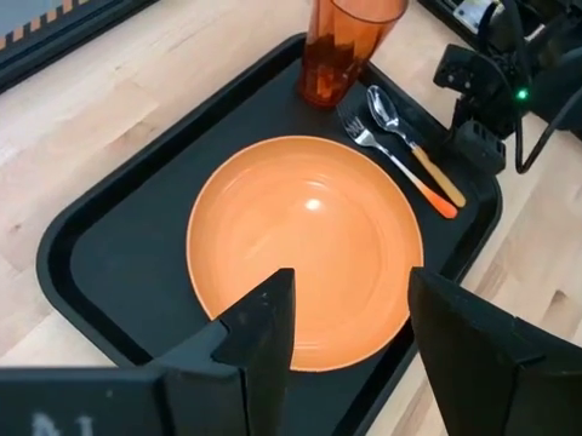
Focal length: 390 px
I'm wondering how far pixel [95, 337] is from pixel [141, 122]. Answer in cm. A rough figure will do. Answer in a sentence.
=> Between pixel [141, 122] and pixel [95, 337], the distance is 23 centimetres.
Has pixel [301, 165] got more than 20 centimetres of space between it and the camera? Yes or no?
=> yes
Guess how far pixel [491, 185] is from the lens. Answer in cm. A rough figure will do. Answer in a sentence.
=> The camera sees pixel [491, 185] at a depth of 49 centimetres.
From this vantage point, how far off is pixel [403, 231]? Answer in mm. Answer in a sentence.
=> The camera is separated from pixel [403, 231] by 436 millimetres.
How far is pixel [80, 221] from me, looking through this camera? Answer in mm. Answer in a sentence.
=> The camera sees pixel [80, 221] at a depth of 391 millimetres.
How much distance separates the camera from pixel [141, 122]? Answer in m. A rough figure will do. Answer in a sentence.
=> The camera is separated from pixel [141, 122] by 0.45 metres.
